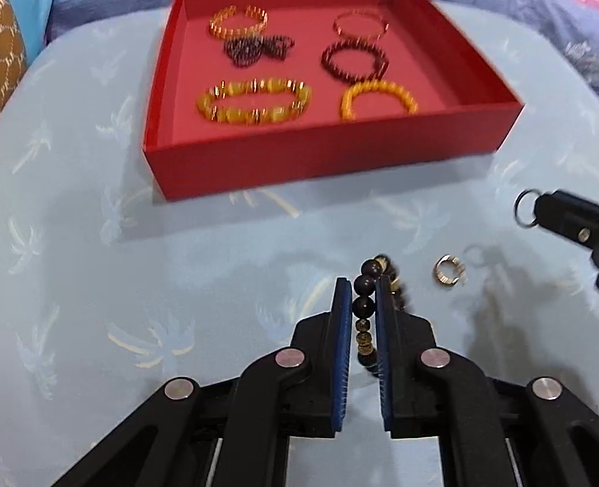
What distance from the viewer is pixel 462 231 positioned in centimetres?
21.1

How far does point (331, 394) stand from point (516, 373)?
156 millimetres

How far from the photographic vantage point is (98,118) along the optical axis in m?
0.254

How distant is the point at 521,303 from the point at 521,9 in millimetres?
474

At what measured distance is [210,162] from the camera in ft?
0.631

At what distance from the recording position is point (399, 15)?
32.7 cm

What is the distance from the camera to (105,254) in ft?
0.661

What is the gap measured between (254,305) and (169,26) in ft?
0.726

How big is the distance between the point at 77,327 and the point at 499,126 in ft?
0.978

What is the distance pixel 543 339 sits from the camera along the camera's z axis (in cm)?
17.7

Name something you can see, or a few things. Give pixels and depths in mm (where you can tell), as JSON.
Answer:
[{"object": "red tray", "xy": [326, 159], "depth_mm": 211}, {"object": "dark bead bracelet", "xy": [366, 301]}]

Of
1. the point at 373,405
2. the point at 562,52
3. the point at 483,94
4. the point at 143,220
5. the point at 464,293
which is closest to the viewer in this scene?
the point at 373,405

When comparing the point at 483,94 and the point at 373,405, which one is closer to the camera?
the point at 373,405

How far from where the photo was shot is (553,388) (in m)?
0.056

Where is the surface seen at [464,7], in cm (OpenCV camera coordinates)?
(20.8, -30.7, 36.6)

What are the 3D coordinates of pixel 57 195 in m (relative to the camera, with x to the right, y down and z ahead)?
(-0.177, -0.027, 0.219)

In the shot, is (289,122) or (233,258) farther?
(289,122)

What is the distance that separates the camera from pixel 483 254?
20.4 cm
